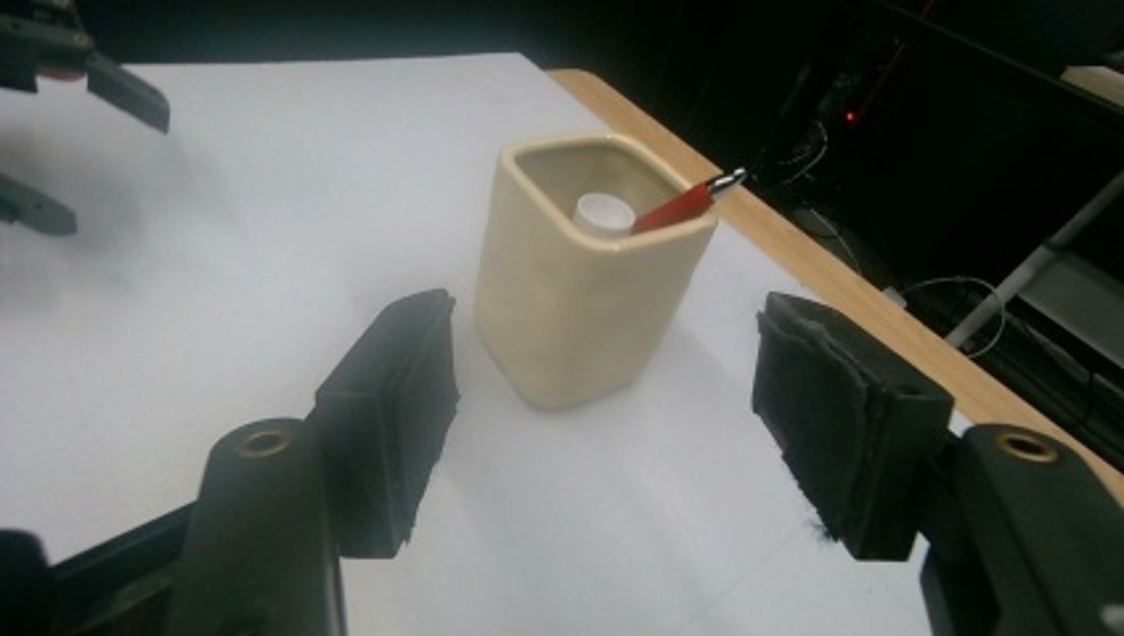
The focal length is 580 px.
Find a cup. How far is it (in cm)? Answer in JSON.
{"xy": [579, 279], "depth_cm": 22.5}
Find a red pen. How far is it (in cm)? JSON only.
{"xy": [682, 202], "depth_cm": 24.8}
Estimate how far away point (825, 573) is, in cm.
25.9
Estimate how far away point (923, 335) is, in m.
0.444
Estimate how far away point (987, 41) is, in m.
1.385
